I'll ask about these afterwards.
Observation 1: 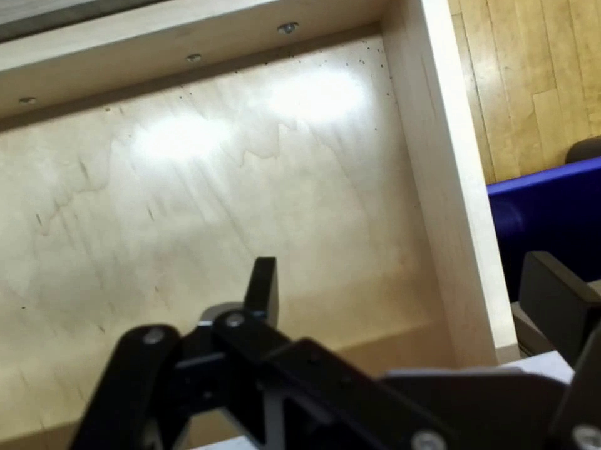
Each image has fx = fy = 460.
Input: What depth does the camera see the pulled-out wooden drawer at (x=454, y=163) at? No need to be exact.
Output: Around 9 inches.
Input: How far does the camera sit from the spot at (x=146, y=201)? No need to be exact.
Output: Around 12 inches.
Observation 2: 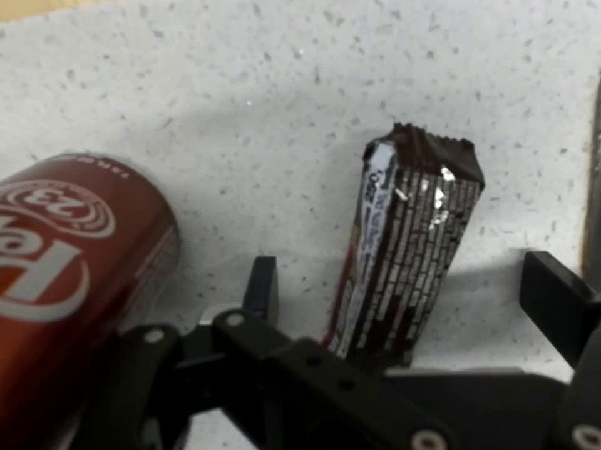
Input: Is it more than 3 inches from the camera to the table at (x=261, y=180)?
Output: Yes.
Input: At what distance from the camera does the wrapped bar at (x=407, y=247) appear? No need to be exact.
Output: Around 5 inches.
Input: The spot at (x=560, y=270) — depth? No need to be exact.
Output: Around 5 inches.
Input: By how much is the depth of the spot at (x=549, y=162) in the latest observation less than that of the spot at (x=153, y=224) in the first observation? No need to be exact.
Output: 7 inches.
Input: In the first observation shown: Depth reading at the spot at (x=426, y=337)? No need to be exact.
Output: Around 13 inches.
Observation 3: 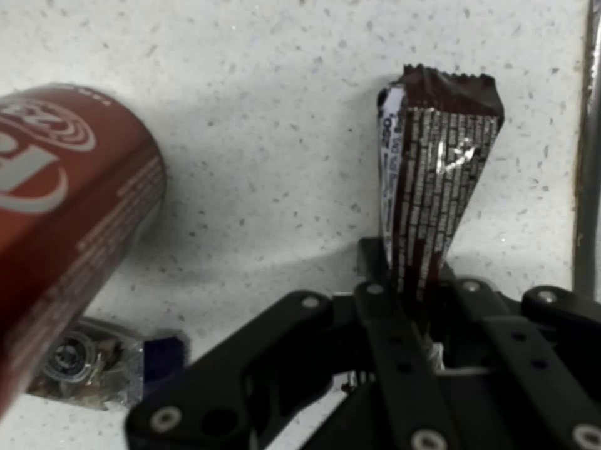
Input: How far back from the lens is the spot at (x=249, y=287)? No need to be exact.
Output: Around 7 inches.
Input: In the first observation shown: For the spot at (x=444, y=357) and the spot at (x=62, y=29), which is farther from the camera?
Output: The spot at (x=444, y=357).
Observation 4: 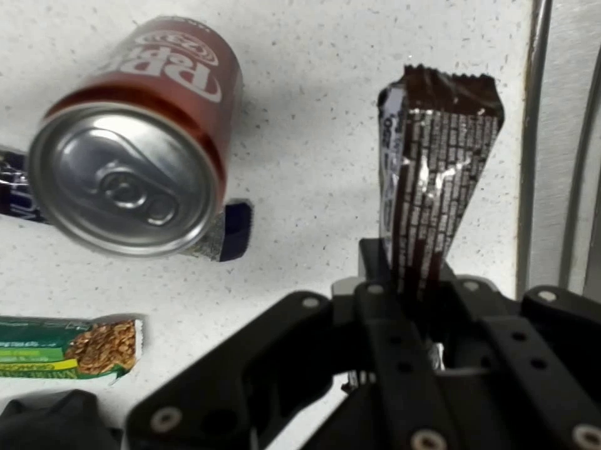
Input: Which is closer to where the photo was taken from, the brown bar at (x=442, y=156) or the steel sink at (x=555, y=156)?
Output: The brown bar.
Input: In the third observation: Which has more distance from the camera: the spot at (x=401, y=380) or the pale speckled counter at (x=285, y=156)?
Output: The pale speckled counter at (x=285, y=156).
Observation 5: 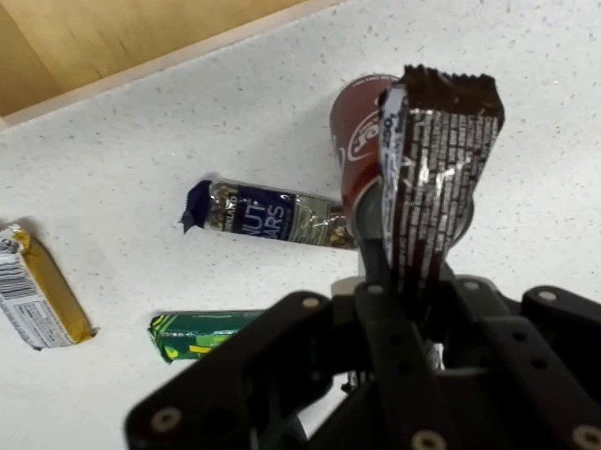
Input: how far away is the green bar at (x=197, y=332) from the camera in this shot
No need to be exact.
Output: Around 14 inches.
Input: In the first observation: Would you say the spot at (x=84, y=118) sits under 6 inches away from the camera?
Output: No.
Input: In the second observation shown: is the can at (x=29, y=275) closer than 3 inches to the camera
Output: No.
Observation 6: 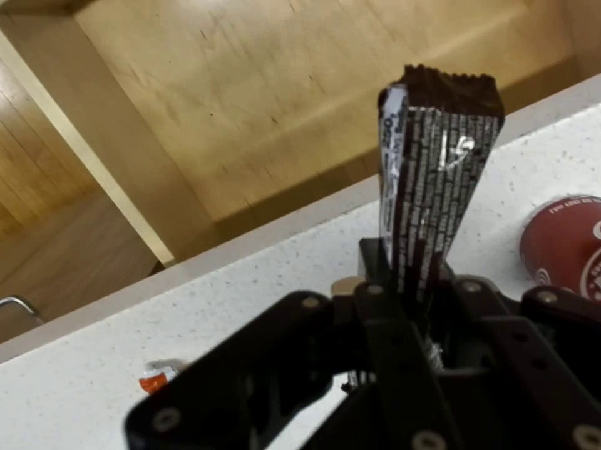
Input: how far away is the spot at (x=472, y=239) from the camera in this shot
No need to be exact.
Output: Around 10 inches.
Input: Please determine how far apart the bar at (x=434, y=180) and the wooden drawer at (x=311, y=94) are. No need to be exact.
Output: Around 11 inches.
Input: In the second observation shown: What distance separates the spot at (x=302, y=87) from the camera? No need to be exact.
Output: Around 6 inches.
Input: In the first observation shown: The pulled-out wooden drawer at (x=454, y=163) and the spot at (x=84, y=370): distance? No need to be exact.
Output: Around 11 inches.
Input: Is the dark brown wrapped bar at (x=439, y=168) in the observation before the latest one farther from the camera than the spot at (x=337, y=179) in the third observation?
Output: No.
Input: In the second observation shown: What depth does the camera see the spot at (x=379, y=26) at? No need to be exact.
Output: Around 5 inches.
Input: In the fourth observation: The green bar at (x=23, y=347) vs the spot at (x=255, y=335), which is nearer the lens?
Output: The spot at (x=255, y=335).
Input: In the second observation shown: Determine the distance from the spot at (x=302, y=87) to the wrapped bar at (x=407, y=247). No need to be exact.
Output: Around 2 inches.
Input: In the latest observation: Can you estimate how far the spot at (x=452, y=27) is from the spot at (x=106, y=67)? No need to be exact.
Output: Around 11 inches.
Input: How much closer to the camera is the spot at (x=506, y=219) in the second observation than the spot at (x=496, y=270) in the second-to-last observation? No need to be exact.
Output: 8 inches.
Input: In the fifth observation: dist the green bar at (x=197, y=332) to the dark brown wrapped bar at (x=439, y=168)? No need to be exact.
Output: Around 11 inches.
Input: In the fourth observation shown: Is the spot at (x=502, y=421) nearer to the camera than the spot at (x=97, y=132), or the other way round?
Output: The spot at (x=502, y=421).
